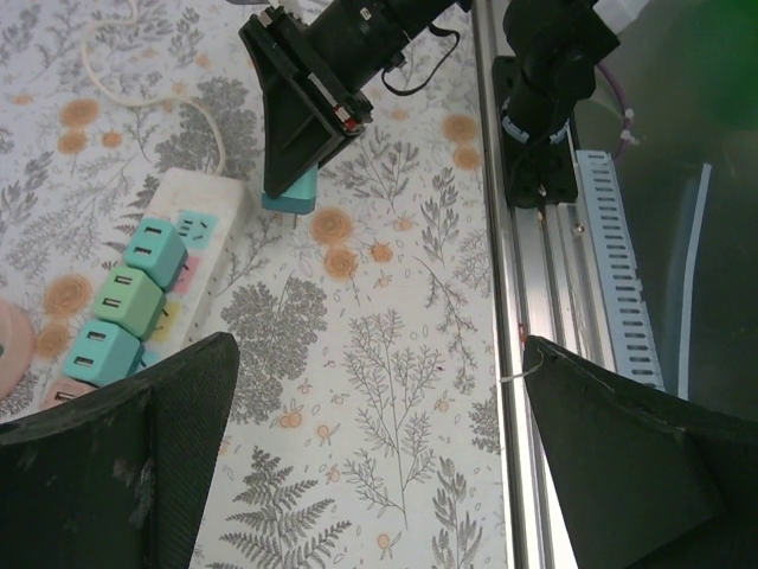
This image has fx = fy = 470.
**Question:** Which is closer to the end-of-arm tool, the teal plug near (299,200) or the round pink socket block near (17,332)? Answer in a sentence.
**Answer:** Given the teal plug near (299,200) and the round pink socket block near (17,332), the closer one to the gripper is the teal plug.

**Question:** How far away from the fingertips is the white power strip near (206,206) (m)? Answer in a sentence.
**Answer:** The straight-line distance between the gripper tips and the white power strip near (206,206) is 0.31 meters.

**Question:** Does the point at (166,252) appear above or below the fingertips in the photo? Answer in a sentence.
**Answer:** The point at (166,252) appears above the fingertips in the photo.

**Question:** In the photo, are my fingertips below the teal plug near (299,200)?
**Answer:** Yes.

